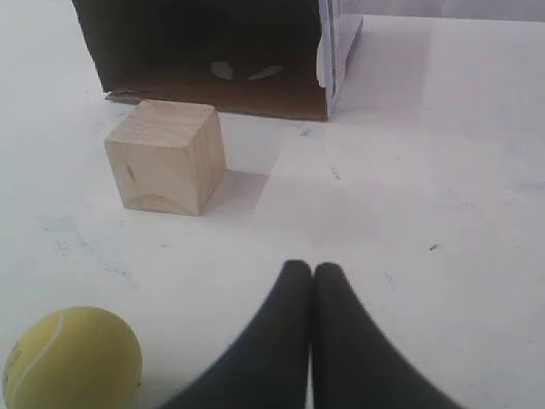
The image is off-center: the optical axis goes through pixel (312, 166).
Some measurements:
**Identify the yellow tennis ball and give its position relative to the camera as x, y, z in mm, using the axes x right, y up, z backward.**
[-105, -89, -227]

